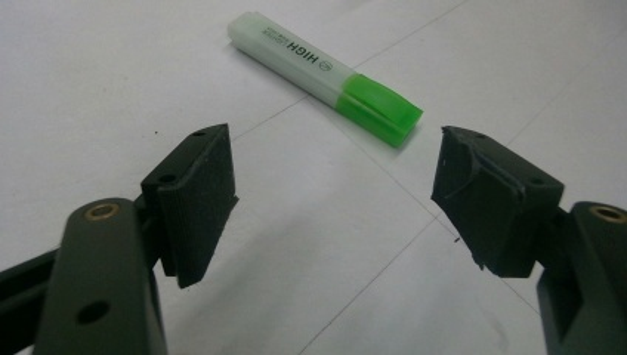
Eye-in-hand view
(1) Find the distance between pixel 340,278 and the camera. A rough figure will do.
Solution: roughly 0.13 m
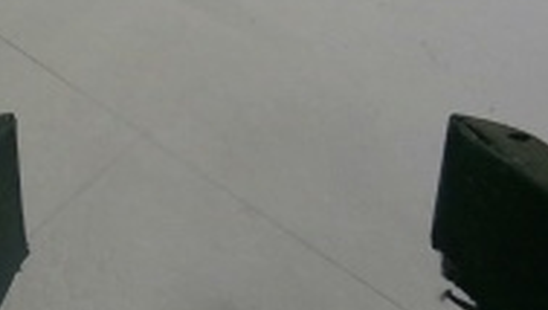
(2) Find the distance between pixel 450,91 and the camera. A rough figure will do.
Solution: roughly 0.21 m
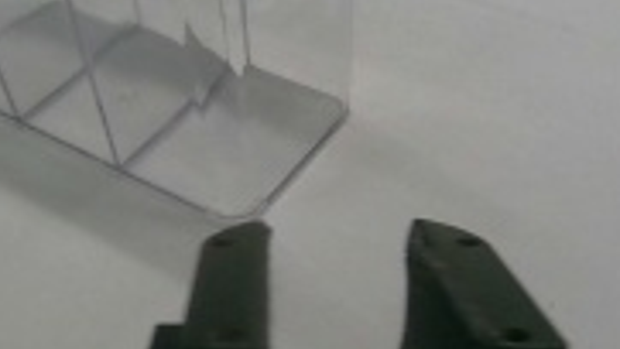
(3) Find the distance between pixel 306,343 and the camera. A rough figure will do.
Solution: roughly 0.17 m
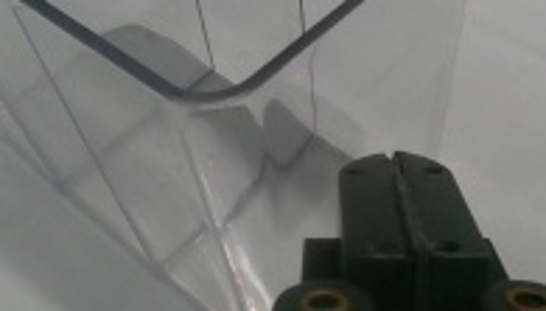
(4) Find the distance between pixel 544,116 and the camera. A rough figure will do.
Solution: roughly 0.17 m
